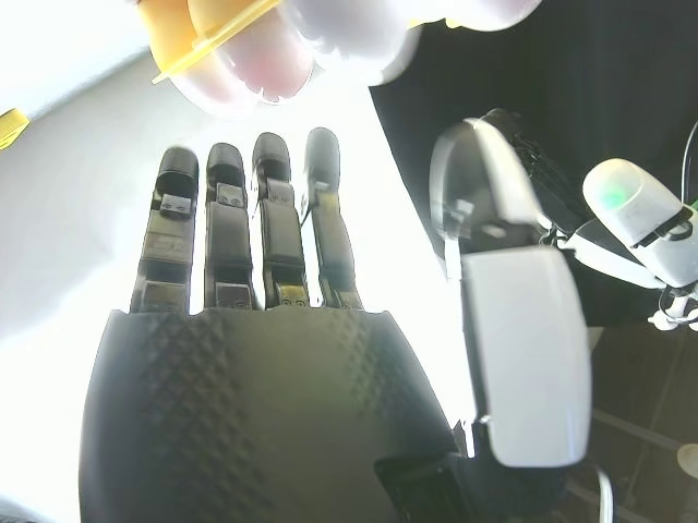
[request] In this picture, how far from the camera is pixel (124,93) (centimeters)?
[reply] 31.3
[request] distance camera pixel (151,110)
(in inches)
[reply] 12.8
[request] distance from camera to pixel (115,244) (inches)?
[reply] 13.2
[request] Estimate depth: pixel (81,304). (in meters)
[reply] 0.326
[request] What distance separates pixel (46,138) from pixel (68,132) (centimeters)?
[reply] 1.8
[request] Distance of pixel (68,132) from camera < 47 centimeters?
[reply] yes
